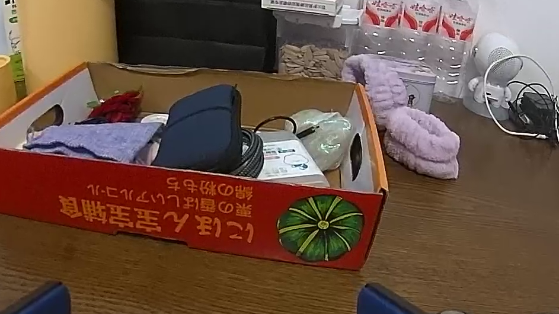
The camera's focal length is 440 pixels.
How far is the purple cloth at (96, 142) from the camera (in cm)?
36.9
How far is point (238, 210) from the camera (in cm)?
30.3
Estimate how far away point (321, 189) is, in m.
0.281
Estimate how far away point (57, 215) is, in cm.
34.8
